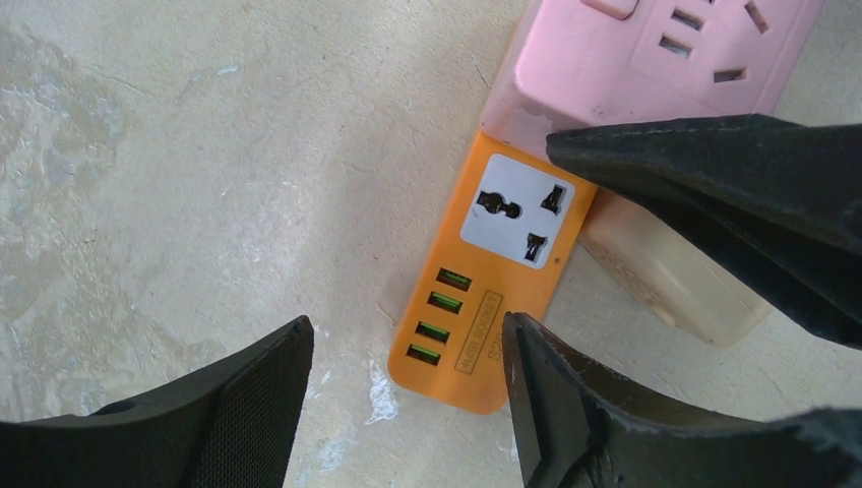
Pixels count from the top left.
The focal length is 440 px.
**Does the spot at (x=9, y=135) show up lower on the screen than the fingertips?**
no

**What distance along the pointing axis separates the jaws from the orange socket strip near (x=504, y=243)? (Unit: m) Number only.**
0.026

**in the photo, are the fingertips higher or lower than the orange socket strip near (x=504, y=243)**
lower

